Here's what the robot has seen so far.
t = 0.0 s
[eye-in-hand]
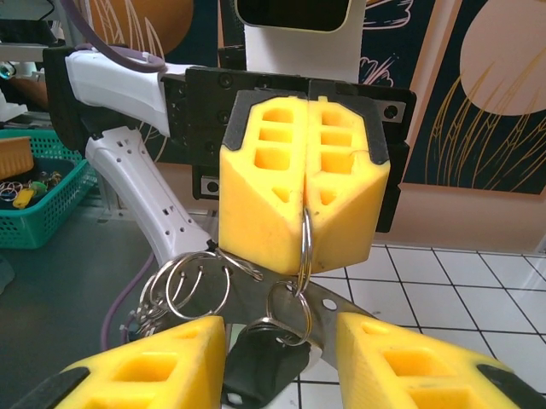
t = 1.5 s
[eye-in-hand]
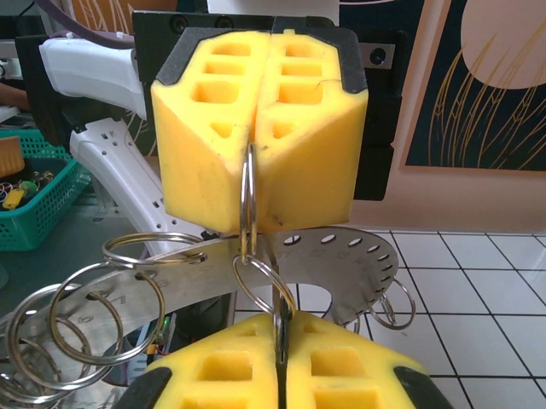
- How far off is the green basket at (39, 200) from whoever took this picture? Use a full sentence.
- In this image, the depth of the green basket at (39, 200) is roughly 568 mm.
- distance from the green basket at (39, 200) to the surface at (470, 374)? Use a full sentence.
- A straight line from the green basket at (39, 200) to the surface at (470, 374) would be 711 mm long.
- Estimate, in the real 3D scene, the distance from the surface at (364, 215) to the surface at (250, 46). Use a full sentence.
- The surface at (250, 46) lies at a distance from the surface at (364, 215) of about 694 mm.
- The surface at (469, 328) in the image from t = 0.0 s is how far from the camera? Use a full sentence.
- As far as I can tell, the surface at (469, 328) in the image from t = 0.0 s is 545 mm from the camera.
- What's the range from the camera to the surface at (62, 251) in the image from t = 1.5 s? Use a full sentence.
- The surface at (62, 251) in the image from t = 1.5 s lies at roughly 607 mm from the camera.
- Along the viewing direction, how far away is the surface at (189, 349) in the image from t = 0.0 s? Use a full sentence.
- Seen from the camera, the surface at (189, 349) in the image from t = 0.0 s lies at a depth of 71 mm.
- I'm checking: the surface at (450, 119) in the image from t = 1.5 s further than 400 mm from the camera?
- Yes.
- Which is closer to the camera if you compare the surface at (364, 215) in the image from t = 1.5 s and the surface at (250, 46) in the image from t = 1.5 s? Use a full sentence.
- Weighing the surface at (364, 215) in the image from t = 1.5 s against the surface at (250, 46) in the image from t = 1.5 s for camera distance, the nearer is the surface at (250, 46) in the image from t = 1.5 s.
